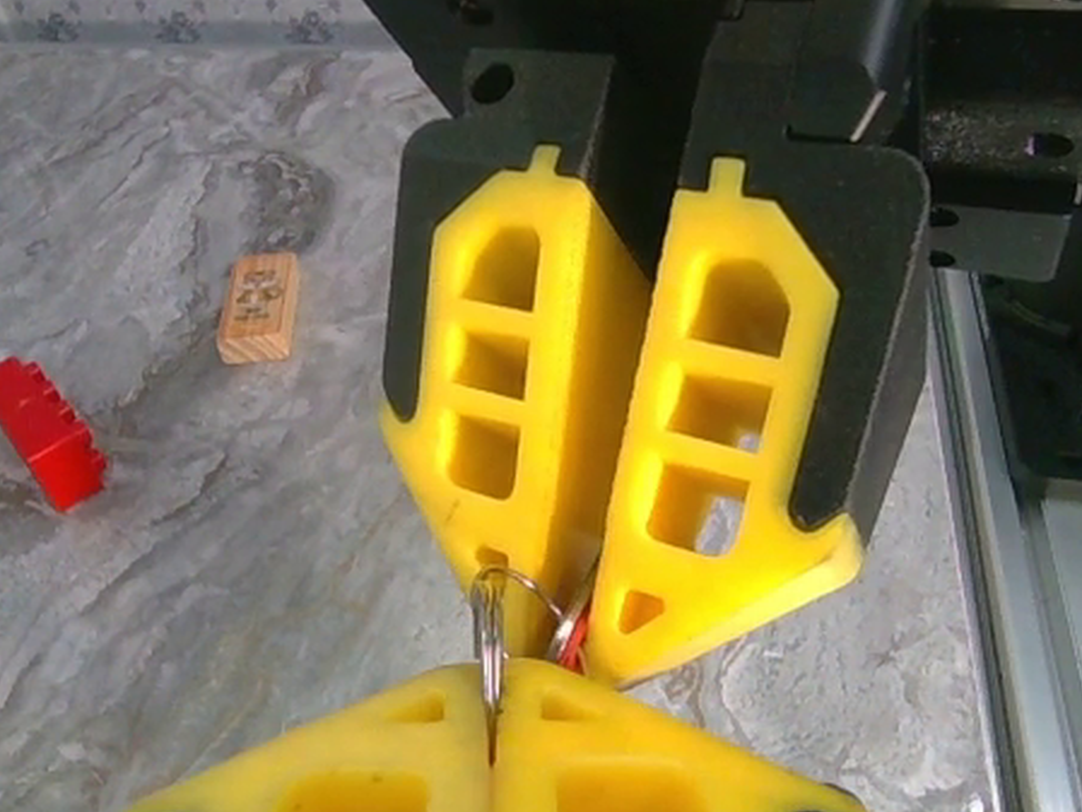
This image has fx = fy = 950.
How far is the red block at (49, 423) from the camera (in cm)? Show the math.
Actual size ≈ 2.4 cm
Edge pixels: (14, 447), (70, 410)
Size in the image = √((70 − 14)² + (447 − 410)²) = 67 px
Distance from the camera = focal length × actual size / size in the image = 950 × 2.4 / 67 = 34.0 cm
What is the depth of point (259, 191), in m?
0.518
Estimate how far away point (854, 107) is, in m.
0.096
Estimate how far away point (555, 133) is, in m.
0.114
